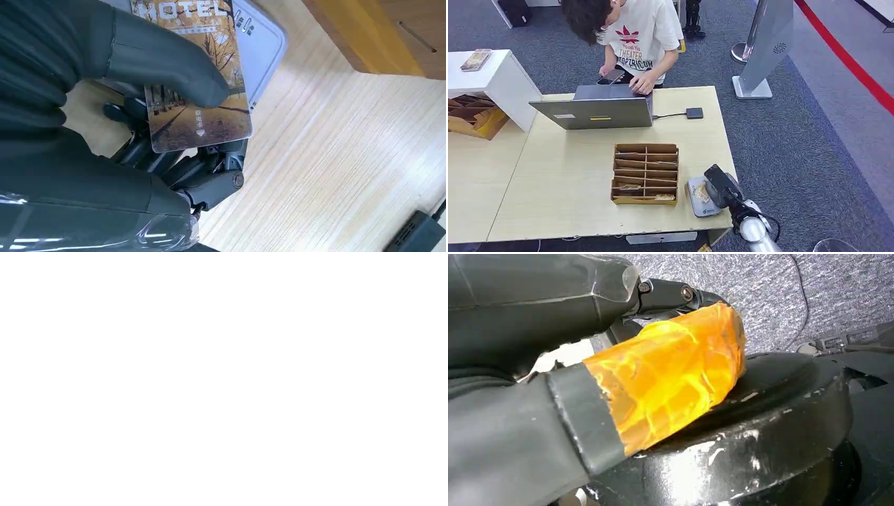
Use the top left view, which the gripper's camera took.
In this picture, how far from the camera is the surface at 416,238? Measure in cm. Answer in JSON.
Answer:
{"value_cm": 26.2}
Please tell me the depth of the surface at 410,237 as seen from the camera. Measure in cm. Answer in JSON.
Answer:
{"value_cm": 26.1}
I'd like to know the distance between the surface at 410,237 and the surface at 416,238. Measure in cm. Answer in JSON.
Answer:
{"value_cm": 0.8}
